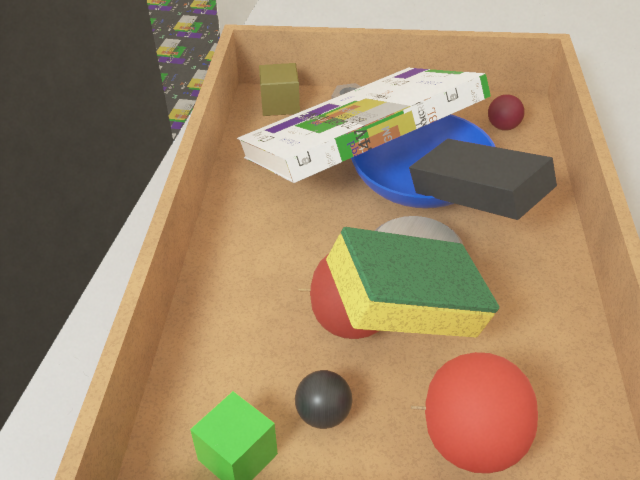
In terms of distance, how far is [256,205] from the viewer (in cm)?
72.8

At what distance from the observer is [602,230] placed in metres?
0.64

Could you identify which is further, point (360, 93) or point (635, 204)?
point (360, 93)

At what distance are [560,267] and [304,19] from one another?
0.55 metres

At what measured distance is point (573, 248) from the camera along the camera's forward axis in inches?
26.65

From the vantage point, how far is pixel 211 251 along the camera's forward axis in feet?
2.23

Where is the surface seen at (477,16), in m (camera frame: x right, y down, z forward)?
(0.223, -0.316, 1.020)

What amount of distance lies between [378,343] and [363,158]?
224 mm

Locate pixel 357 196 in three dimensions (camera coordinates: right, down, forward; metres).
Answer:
(0.038, -0.044, 0.736)

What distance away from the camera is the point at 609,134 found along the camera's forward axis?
81.2 cm

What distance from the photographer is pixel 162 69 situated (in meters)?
2.53

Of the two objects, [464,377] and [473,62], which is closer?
[464,377]

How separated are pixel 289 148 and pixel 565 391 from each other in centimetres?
31.6

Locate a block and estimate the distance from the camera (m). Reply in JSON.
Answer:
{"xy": [279, 89], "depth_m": 0.818}

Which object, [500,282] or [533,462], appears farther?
[500,282]

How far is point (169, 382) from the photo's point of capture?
1.883ft

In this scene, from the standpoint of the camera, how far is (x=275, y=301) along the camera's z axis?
634 mm

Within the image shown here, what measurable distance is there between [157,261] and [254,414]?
159 millimetres
